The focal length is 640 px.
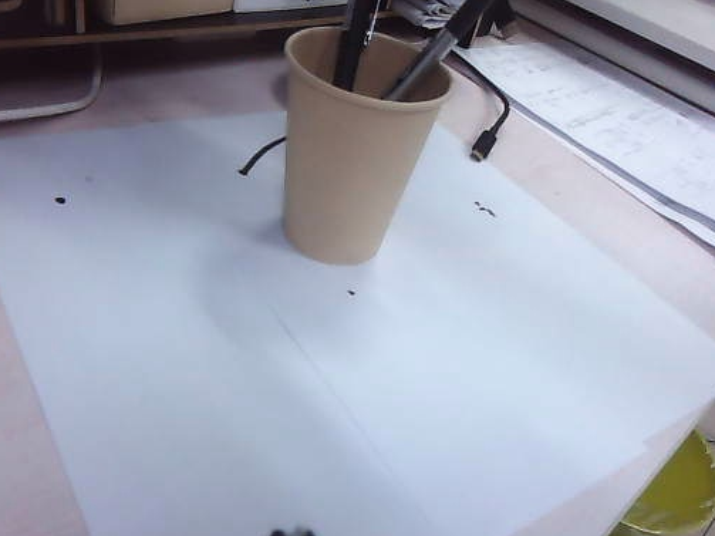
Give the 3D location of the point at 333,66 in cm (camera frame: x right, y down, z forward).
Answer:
(-1.1, -9.4, 30.6)

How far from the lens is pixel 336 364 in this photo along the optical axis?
0.268 meters

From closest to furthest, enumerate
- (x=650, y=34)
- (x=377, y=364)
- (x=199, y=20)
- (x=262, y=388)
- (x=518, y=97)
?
(x=262, y=388), (x=377, y=364), (x=199, y=20), (x=518, y=97), (x=650, y=34)

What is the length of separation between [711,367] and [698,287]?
0.236ft

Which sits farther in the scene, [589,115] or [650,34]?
[650,34]

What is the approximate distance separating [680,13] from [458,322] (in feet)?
1.737

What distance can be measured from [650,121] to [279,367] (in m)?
0.454

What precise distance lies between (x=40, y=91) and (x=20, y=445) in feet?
0.815

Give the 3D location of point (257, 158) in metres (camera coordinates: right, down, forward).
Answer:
(-0.059, -0.064, 0.383)

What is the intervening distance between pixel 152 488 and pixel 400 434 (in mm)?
92

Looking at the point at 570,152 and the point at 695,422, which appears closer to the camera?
the point at 695,422

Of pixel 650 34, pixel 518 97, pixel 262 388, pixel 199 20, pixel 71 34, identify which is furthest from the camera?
pixel 650 34

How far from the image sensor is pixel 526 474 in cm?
24.6

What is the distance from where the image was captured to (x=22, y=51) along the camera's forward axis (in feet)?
1.359

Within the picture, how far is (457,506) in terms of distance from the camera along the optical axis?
228mm

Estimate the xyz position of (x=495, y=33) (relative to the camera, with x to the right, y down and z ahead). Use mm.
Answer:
(138, -235, 660)

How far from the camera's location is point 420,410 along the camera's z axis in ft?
0.851

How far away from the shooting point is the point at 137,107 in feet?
1.301

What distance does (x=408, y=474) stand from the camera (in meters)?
0.234

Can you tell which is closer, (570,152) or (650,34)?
(570,152)

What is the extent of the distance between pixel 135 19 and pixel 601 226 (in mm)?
307

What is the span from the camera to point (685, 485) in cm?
88.7

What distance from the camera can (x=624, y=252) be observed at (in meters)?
0.393
